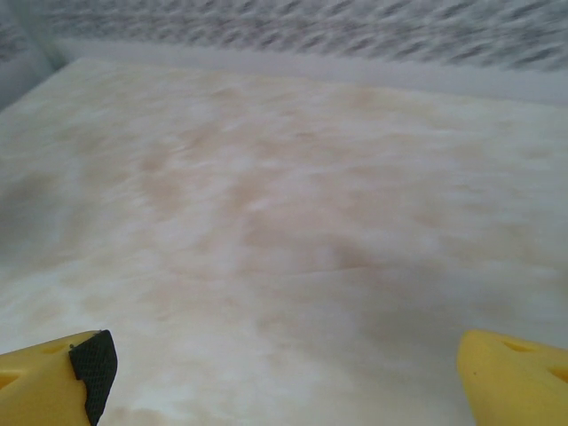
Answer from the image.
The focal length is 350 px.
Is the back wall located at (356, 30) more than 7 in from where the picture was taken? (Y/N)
Y
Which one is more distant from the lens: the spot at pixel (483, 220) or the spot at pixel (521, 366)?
For the spot at pixel (483, 220) versus the spot at pixel (521, 366), the deeper object is the spot at pixel (483, 220).
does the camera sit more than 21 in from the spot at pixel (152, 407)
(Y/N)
N
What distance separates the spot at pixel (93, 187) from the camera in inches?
The camera sees the spot at pixel (93, 187) at a depth of 15.7 in.
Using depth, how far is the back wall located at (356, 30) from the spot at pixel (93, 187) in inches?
The spot at pixel (93, 187) lies at a distance from the back wall located at (356, 30) of about 13.8 in.
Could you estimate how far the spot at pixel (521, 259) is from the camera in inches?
Along the camera's viewing axis, the spot at pixel (521, 259) is 10.4 in out.
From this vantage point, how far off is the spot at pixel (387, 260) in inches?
In this image, the depth of the spot at pixel (387, 260) is roughly 11.1 in.
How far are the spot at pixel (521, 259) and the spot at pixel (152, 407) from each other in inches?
In the real scene, the spot at pixel (521, 259) and the spot at pixel (152, 407) are separated by 11.5 in, point to point.
